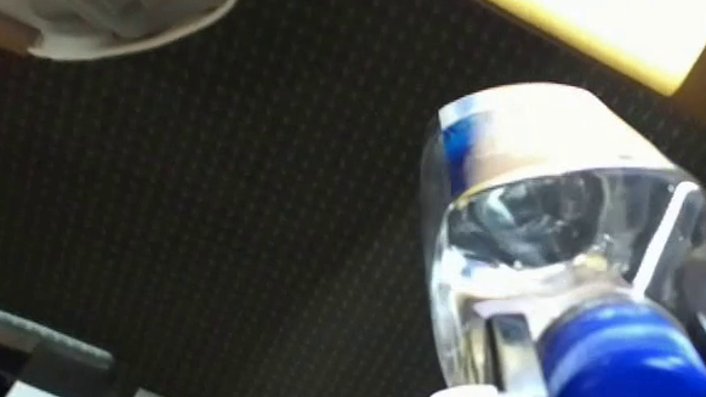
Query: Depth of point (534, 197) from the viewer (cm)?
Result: 17.8 cm
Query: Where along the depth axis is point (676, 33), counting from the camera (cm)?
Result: 48.0 cm
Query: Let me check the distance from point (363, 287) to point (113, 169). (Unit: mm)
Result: 398 mm
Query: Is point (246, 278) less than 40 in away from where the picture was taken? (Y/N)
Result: N
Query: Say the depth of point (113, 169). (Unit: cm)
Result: 134.4 cm
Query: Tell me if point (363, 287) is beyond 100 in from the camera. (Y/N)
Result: N
